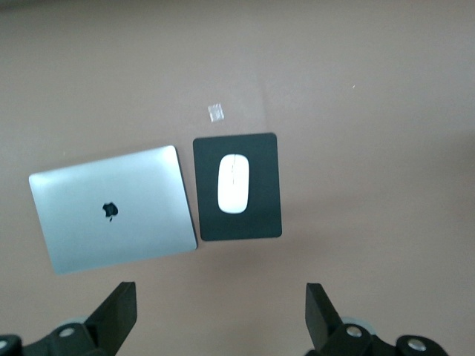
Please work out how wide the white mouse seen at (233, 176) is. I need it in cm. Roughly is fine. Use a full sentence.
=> A grasp on the white mouse seen at (233, 176) requires a jaw opening of about 6 cm.
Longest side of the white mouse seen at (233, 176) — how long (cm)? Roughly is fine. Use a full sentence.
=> Lengthwise, the white mouse seen at (233, 176) comes in at around 11 cm.
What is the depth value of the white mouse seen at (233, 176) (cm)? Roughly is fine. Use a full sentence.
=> The depth at the white mouse seen at (233, 176) is 54 cm.
